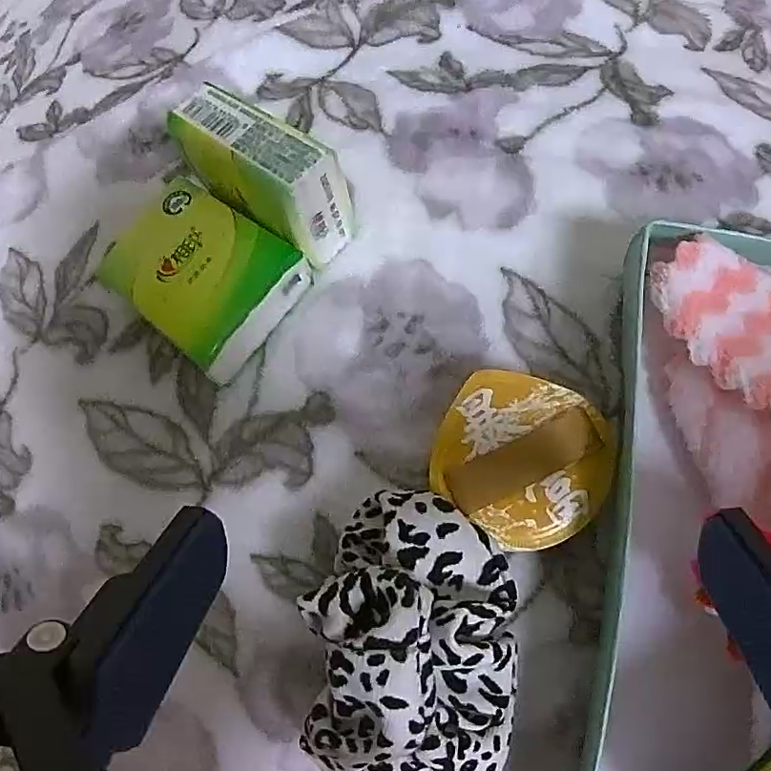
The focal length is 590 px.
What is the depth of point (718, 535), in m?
0.10
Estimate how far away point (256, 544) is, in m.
0.17
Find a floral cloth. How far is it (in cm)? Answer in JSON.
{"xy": [462, 133], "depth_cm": 21.9}
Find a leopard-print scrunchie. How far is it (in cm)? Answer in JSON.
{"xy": [414, 657], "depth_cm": 11.8}
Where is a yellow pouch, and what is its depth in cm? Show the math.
Pixel: (524, 462)
Edges: (443, 418), (604, 503)
Apparent size = √((604 - 443)² + (503 - 418)²) = 182 px
Real size ≈ 5.2 cm
Depth = focal length × real size / apparent size = 590 × 5.2 / 182 = 16.9 cm
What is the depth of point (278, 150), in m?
0.16
